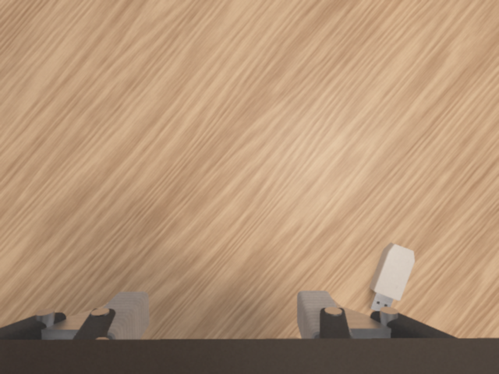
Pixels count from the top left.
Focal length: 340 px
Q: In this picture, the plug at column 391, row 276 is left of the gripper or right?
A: Hmm, right.
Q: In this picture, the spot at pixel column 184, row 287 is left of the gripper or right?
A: Hmm, left.
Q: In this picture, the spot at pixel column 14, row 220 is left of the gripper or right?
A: Hmm, left.
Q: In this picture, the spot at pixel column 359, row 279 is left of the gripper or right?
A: Hmm, right.
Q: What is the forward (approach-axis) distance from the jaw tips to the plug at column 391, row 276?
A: The plug at column 391, row 276: 10.7 cm.
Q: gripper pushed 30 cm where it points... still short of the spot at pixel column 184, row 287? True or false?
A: false
